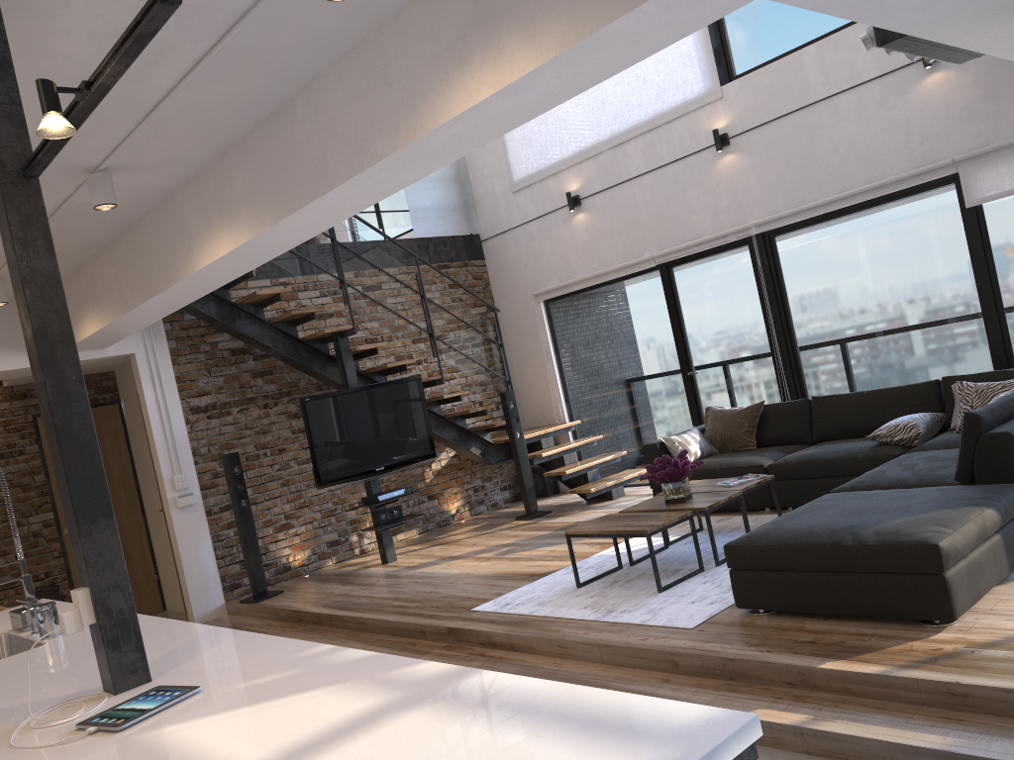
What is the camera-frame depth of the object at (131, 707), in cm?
215.3
